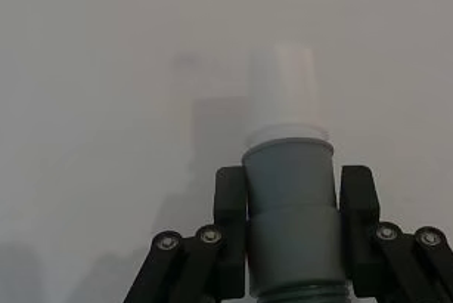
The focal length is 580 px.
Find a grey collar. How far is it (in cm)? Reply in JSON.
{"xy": [288, 167], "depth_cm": 16.7}
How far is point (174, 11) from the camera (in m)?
0.233
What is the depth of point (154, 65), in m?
0.226
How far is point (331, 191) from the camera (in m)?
0.168
